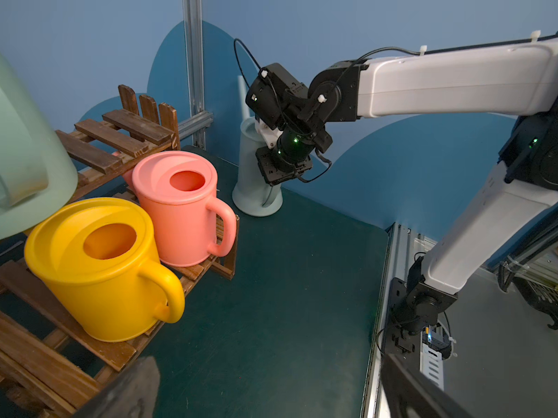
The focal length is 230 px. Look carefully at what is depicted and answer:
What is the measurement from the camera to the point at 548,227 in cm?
53.2

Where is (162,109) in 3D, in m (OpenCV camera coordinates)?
(-0.154, -0.122, 0.310)

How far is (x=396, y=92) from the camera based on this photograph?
0.286 metres

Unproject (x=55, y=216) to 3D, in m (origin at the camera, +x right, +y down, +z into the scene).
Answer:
(-0.186, 0.006, 0.189)

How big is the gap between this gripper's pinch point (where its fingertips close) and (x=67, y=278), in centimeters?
17.0

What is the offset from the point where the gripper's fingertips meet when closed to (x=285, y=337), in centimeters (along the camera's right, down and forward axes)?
(1.4, 16.8, 33.3)

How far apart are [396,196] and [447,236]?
30.3 cm

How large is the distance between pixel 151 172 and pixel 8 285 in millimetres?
208

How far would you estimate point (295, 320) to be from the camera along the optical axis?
45.0 cm

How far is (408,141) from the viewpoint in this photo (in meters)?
0.575

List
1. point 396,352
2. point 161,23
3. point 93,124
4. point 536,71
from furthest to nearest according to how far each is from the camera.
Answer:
point 161,23 → point 396,352 → point 93,124 → point 536,71

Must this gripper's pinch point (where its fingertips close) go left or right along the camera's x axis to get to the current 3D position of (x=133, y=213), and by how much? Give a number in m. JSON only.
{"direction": "left", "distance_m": 0.133}

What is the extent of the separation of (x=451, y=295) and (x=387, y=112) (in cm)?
30.1

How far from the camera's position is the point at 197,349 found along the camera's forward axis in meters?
0.381

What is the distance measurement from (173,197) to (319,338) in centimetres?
36.4

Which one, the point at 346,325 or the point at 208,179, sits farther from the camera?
the point at 346,325

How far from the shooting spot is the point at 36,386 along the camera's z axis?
0.657ft

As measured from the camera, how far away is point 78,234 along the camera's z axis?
18.8 cm

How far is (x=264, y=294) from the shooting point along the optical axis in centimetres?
47.1

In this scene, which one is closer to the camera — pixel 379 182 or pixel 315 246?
pixel 315 246

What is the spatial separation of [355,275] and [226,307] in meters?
0.305

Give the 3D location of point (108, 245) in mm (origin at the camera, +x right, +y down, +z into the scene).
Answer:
(-155, 31, 205)

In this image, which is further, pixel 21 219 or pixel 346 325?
pixel 346 325

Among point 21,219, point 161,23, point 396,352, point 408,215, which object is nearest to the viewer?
point 21,219

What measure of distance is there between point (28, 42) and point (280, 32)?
0.459 metres

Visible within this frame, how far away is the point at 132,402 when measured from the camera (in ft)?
0.232

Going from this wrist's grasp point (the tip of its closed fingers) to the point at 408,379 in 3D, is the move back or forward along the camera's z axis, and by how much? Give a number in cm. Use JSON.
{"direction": "back", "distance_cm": 2.1}
